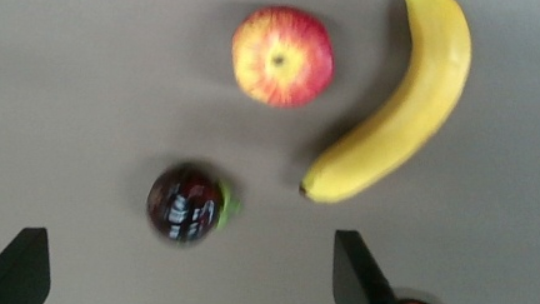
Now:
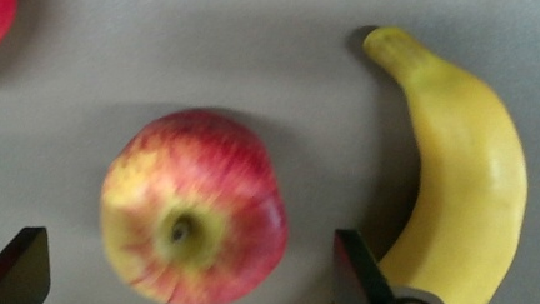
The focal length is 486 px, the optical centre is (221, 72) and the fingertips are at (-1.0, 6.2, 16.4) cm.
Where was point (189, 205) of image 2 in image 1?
[285, 46]
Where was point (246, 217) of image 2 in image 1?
[314, 55]
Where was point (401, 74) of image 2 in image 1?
out of view
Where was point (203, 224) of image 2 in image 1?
[292, 57]
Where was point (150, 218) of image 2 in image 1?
[264, 52]
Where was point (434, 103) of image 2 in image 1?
[422, 7]
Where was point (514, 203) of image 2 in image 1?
[462, 65]
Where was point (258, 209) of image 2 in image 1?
[320, 52]
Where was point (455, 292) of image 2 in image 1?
[424, 111]
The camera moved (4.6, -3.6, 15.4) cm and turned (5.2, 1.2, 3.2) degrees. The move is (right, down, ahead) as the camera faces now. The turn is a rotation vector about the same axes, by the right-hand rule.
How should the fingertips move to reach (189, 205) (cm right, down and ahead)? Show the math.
In image 1: (285, 46)
Lens distortion: small
Without the rotation = (285, 46) rotated by (-5.2, -1.2, -3.2) degrees = (274, 87)
Parallax in y = 87 − 205 = -118 px
Pixels from centre = 87 − 72 = 15 px
Depth = (focal length × move down − pixels from centre × move ahead) ÷ parallax = (486 × (-3.6) − 15 × 15.4) ÷ (-118) = (-1749.6 − 231) ÷ (-118) = -1980.6 ÷ (-118) = 16.8 cm
Right of the camera = (x − centre x) × depth ÷ focal length = (189 − 221) × 16.8 ÷ 486 = -1.1 cm
Down from the camera = (y − centre y) × depth ÷ focal length = (205 − 72) × 16.8 ÷ 486 = 4.6 cm
Offset = (right, down, depth) − fingertips = (-1.1, 4.6, 16.8) − (-1.0, 6.2, 16.4) = (-0.1, -1.6, 0.4) cm
Between the fingers? maybe
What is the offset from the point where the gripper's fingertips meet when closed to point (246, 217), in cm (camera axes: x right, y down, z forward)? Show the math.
In image 1: (314, 55)
Lens distortion: small
Without the rotation = (314, 55) rotated by (-5.2, -1.2, -3.2) degrees = (304, 94)
Parallax in y = 94 − 217 = -123 px
Pixels from centre = 94 − 72 = 22 px
Depth = (focal length × move down − pixels from centre × move ahead) ÷ parallax = (486 × (-3.6) − 22 × 15.4) ÷ (-123) = (-1749.6 − 338.8) ÷ (-123) = -2088.4 ÷ (-123) = 17.0 cm
Right of the camera = (x − centre x) × depth ÷ focal length = (246 − 221) × 17.0 ÷ 486 = 0.9 cm
Down from the camera = (y − centre y) × depth ÷ focal length = (217 − 72) × 17.0 ÷ 486 = 5.1 cm
Offset = (right, down, depth) − fingertips = (0.9, 5.1, 17.0) − (-1.0, 6.2, 16.4) = (1.9, -1.1, 0.6) cm
Between the fingers? maybe
